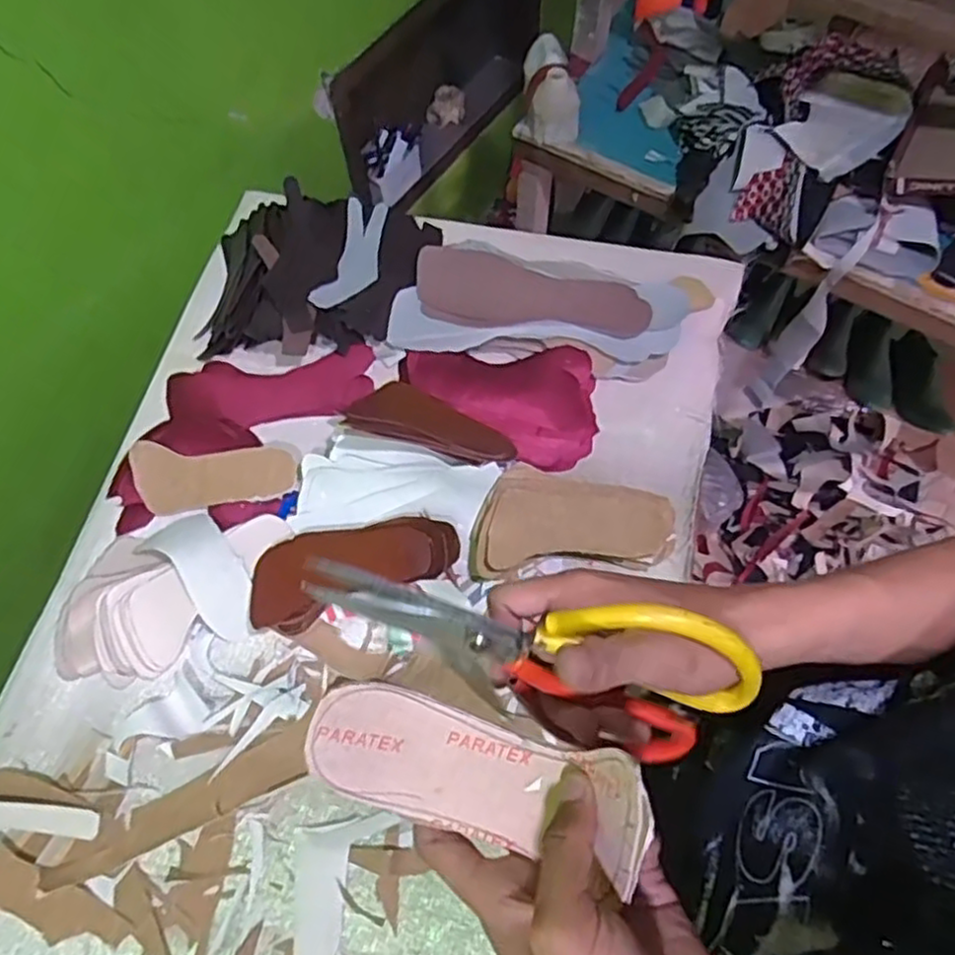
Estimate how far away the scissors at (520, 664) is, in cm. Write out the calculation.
Edge pixels: (312, 561), (697, 740)
True size across the view: about 20.0 cm
Size in pixels = sqrt((697 - 312)^2 + (740 - 561)^2) = 425 px
Focal length: about 720 px
Depth = focal length * true size / size in pixels = 720 * 20.0 / 425 = 33.9 cm
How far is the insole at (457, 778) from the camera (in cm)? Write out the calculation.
Edge pixels: (314, 710), (653, 837)
True size across the view: about 15.2 cm
Size in pixels = sqrt((653 - 314)^2 + (837 - 710)^2) = 362 px
Depth = focal length * true size / size in pixels = 720 * 15.2 / 362 = 30.2 cm
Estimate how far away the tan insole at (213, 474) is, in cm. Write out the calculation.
Edge pixels: (131, 476), (297, 483)
True size across the view: about 17.1 cm
Size in pixels = sqrt((297 - 131)^2 + (483 - 476)^2) = 166 px
Depth = focal length * true size / size in pixels = 720 * 17.1 / 166 = 74.2 cm
